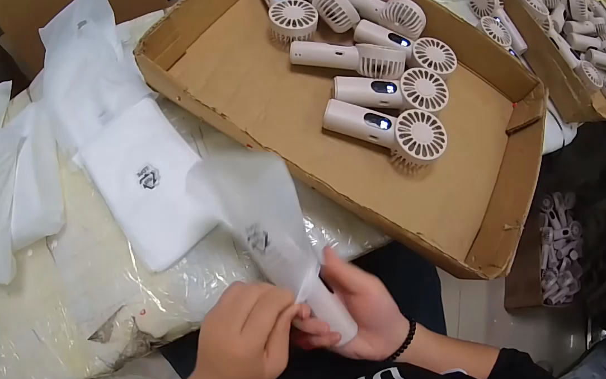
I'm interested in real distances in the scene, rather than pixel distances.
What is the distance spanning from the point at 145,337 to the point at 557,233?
1.18 metres

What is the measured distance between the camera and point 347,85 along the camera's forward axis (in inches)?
15.19

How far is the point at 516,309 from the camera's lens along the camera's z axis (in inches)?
37.24

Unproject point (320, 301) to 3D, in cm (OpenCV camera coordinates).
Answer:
(1.7, 9.8, 29.0)

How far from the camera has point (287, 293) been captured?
26.3cm

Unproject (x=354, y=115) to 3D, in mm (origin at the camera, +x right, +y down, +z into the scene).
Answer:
(57, -80, 369)

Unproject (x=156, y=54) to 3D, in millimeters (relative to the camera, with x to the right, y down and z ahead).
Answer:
(-176, -165, 369)

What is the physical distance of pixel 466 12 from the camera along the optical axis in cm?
50.1

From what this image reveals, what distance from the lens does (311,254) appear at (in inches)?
11.76

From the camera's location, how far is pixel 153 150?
36.3 centimetres

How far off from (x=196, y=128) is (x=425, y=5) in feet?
1.14

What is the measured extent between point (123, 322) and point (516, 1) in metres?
0.73

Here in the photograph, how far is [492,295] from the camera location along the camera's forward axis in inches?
42.26

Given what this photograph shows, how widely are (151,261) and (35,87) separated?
356 mm

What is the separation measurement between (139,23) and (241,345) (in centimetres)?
46.3

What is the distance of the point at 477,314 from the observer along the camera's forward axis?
3.460ft

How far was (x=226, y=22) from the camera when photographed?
0.42 metres
